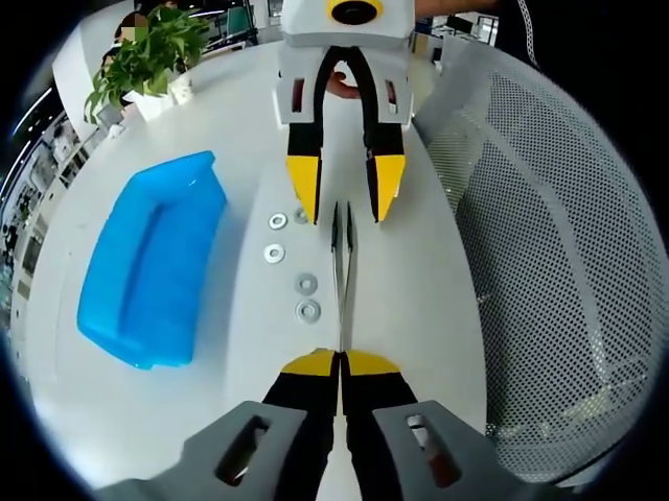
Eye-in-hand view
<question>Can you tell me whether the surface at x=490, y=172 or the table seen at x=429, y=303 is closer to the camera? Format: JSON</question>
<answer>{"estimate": "table seen at x=429, y=303"}</answer>
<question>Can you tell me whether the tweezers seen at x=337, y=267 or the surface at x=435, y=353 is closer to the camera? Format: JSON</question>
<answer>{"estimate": "surface at x=435, y=353"}</answer>
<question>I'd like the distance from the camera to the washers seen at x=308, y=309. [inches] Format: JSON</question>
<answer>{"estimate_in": 5.5}</answer>
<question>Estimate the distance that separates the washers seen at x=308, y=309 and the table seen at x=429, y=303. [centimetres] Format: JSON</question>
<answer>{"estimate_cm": 8.2}</answer>
